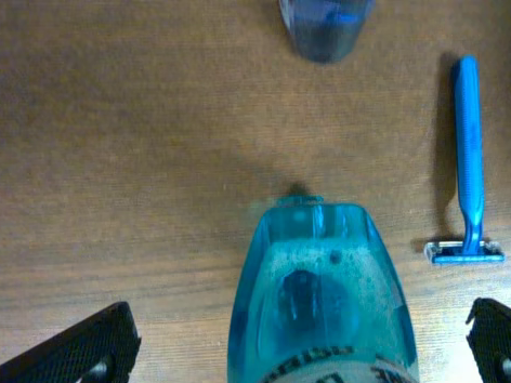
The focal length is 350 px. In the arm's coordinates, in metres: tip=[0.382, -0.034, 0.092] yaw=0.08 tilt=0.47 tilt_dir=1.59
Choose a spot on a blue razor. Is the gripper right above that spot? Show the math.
Blue razor: pixel (473, 250)
Where the gripper would land: (299, 258)
Error right in the image: about 0.094 m
Error up in the image: about 0.007 m
Image right, in the arm's axes = (cos(yaw), sin(yaw)) = (cos(0.08), sin(0.08)) = (0.997, 0.080)
Image up, in the arm's axes = (-sin(yaw), cos(yaw)) = (-0.080, 0.997)
Move = error right * image right + error up * image up = 0.094 * (0.997, 0.080) + 0.007 * (-0.080, 0.997) = (0.093, 0.014) m
Target = tip + move = (0.382, -0.034) + (0.093, 0.014) = (0.475, -0.020) m
Length of the move = sqrt(0.093^2 + 0.014^2) = 0.094 m
Lined up (within 0.02 m)? 0.094 >= 0.02, so no
